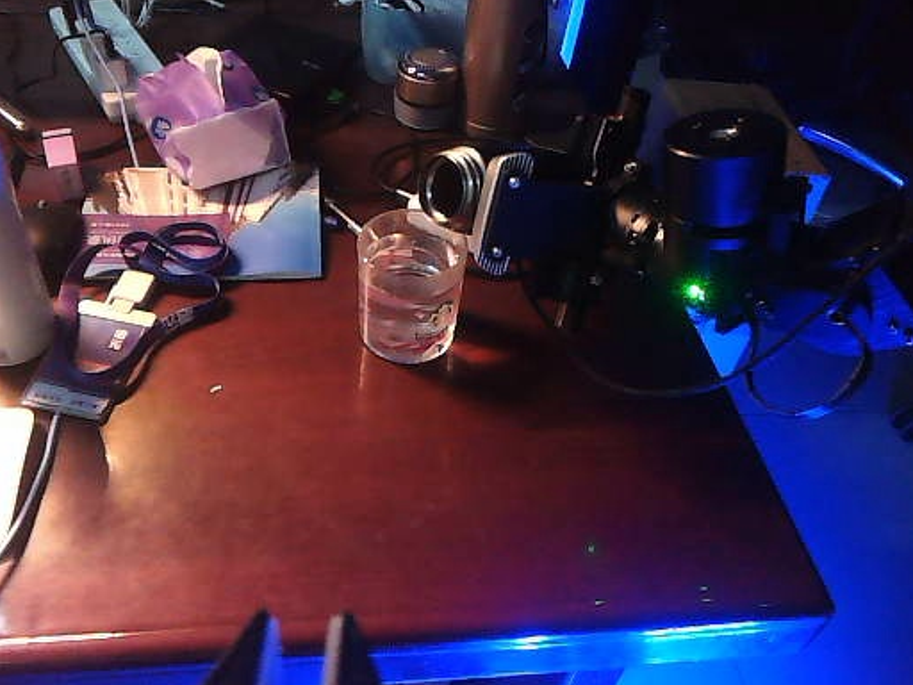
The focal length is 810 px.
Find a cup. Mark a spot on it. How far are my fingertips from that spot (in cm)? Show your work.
Where the fingertips would meet: pixel (303, 626), depth ≈ 9.5 cm
Cup: pixel (412, 259), depth ≈ 59.1 cm
Forward = object depth − fingertip depth = 59.1 − 9.5 = 49.6 cm
Right of the fingertips ≈ 3.1 cm
Down from the fingertips ≈ -6.9 cm
Straight-line distance = √(forward² + right² + down²) = √(49.6² + 3.1² + (-6.9)²) = 50.2 cm
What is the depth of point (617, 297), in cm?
67.9
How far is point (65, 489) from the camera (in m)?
0.528
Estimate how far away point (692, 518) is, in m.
0.529
